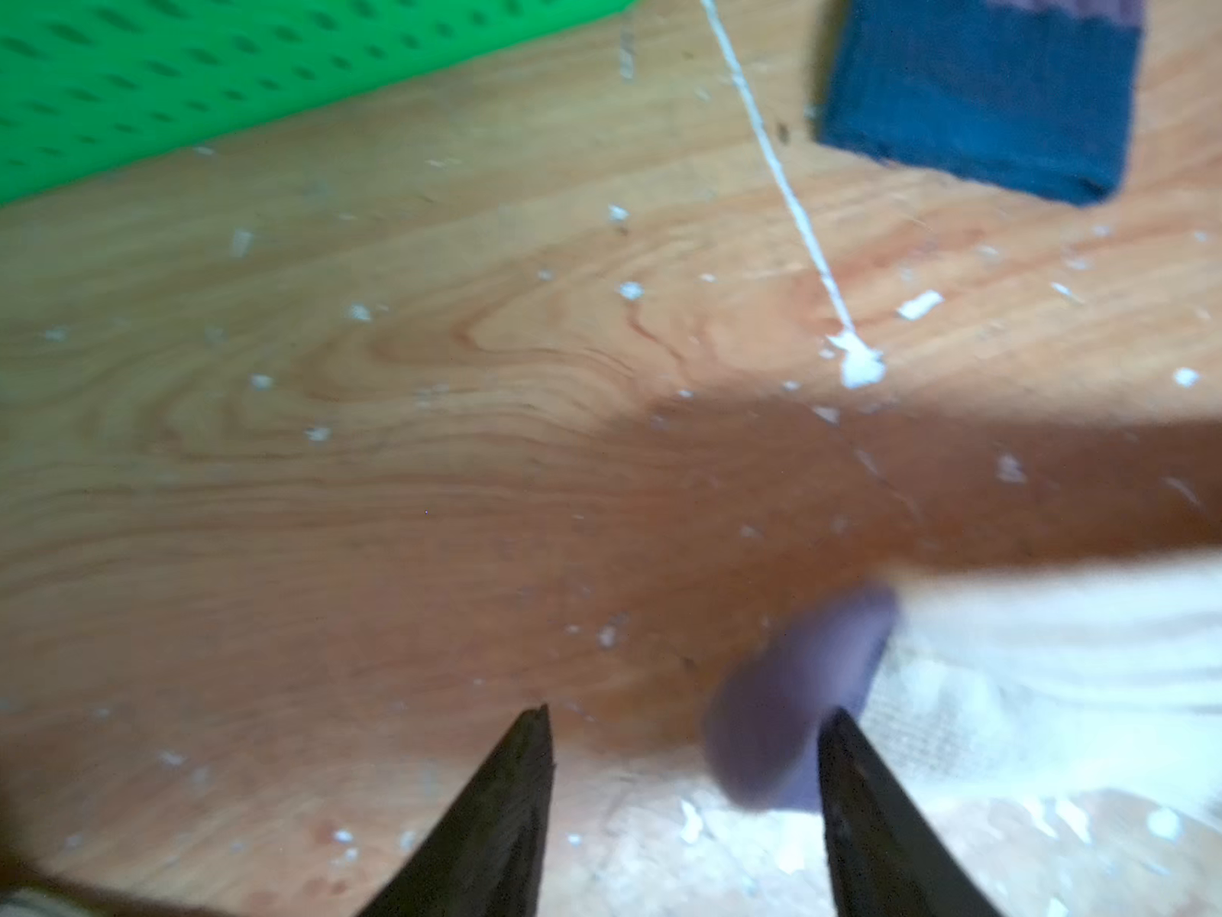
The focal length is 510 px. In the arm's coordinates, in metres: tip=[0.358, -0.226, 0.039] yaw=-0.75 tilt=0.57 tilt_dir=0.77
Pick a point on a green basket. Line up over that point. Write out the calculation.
Green basket: at (75, 87)
Going straight down, the gripper lands at: (674, 691)
Offset right in the image ≈ -0.105 m
Offset up in the image ≈ 0.107 m
Image right, in the arm's axes = (cos(yaw), sin(yaw)) = (cos(-0.75), sin(-0.75)) = (0.732, -0.682)
Image up, in the arm's axes = (-sin(yaw), cos(yaw)) = (0.682, 0.732)
Move = offset right × image right + offset up × image up = -0.105 × (0.732, -0.682) + 0.107 × (0.682, 0.732) = (-0.004, 0.150) m
New position = tip + move = (0.358, -0.226) + (-0.004, 0.150) = (0.354, -0.076) m
Length of the move = √((-0.004)² + 0.150²) = 0.150 m
Lined up before the move (within 0.02 m)? 0.150 ≥ 0.02, so no
